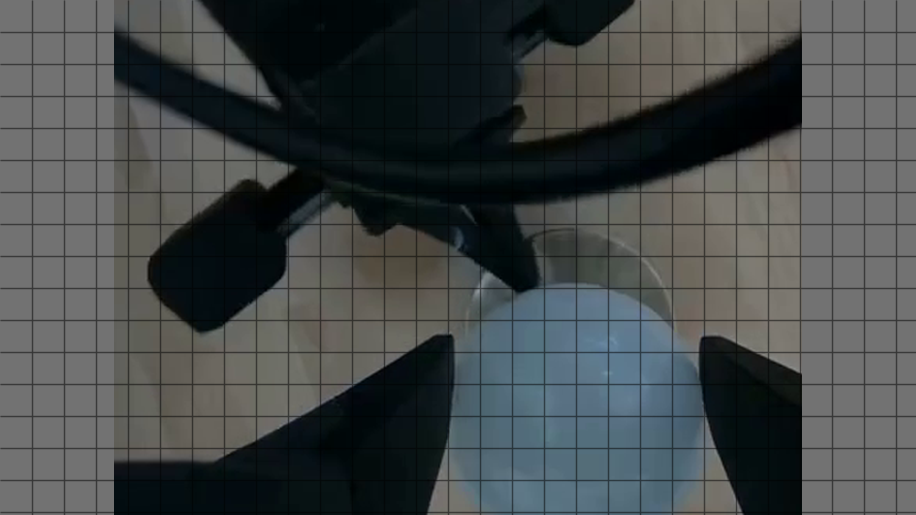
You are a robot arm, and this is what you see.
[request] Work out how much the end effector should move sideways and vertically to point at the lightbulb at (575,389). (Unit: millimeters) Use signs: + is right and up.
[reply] [-1, -6]
